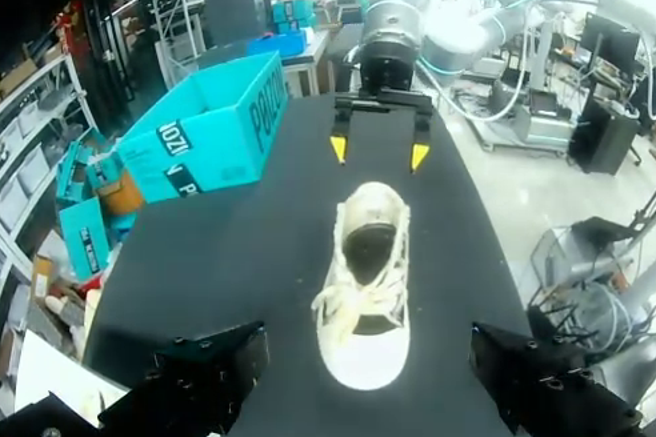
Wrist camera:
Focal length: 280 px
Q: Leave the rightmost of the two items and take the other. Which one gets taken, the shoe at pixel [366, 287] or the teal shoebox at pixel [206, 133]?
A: the teal shoebox
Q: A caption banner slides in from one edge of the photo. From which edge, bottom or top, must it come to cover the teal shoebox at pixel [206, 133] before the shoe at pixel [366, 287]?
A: top
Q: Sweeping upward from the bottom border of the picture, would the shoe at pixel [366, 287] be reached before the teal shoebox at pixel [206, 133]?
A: yes
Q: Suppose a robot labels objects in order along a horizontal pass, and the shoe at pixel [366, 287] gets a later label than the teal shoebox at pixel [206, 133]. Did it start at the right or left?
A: left
